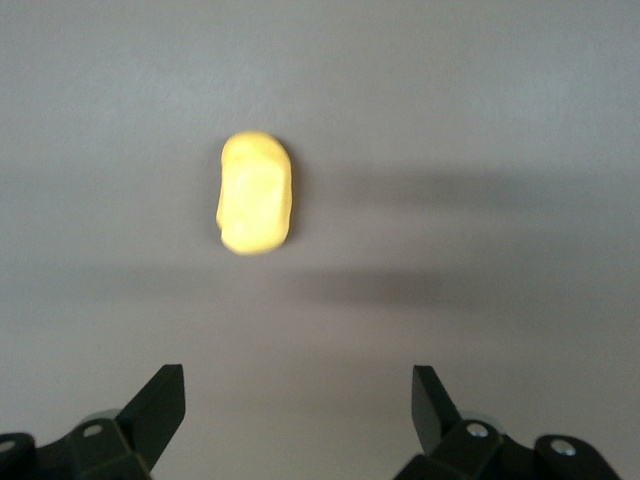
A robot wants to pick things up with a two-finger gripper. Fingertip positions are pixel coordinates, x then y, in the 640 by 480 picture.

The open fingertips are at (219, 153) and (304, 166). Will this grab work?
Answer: Yes

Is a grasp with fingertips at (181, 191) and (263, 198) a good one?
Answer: No

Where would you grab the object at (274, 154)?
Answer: [[214, 186], [307, 199]]

